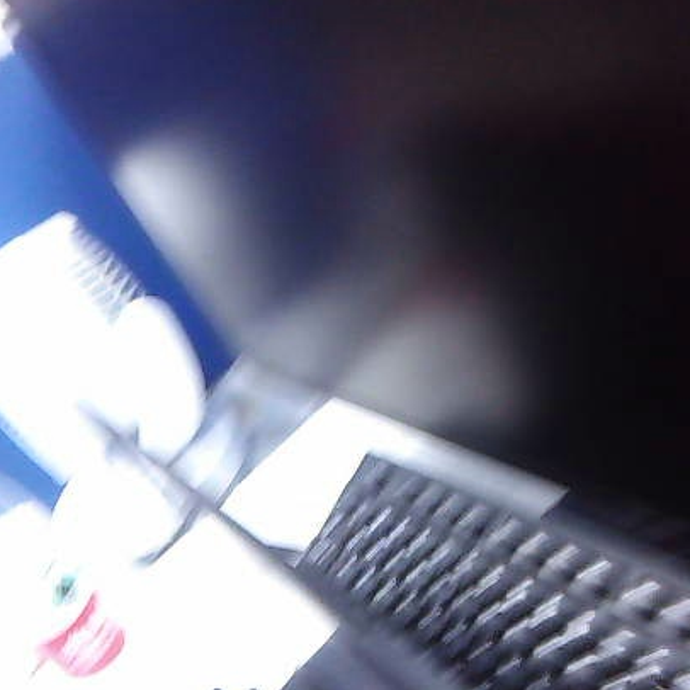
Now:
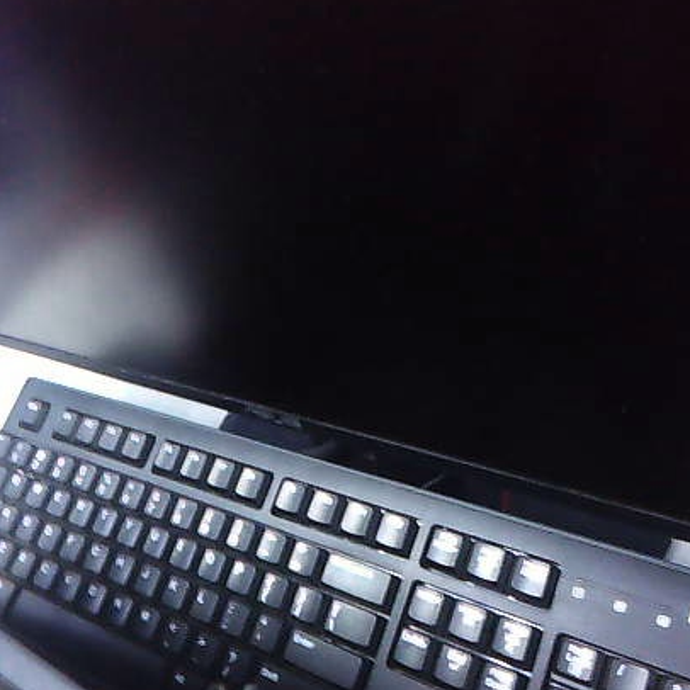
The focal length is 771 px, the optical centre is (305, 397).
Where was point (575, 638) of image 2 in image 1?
out of view
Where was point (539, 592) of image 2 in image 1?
out of view
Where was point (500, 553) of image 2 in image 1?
out of view
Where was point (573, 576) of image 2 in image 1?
out of view
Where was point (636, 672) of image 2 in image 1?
out of view
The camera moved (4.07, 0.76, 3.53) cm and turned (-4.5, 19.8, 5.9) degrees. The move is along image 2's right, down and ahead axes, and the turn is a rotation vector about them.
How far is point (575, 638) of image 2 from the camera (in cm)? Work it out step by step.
Same point in image 1: out of view, so can't triangulate
Depth ≈ 30.9 cm
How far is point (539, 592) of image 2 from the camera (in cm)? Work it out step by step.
Same point in image 1: out of view, so can't triangulate
Depth ≈ 32.0 cm
